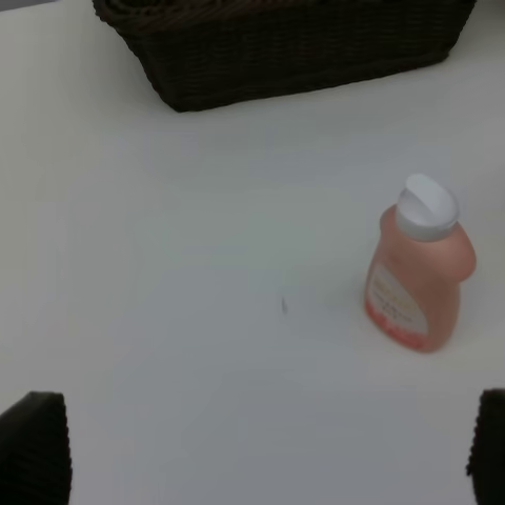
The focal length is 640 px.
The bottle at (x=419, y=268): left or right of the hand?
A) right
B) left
A) right

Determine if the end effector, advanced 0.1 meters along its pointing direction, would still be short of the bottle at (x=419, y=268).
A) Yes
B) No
A) Yes

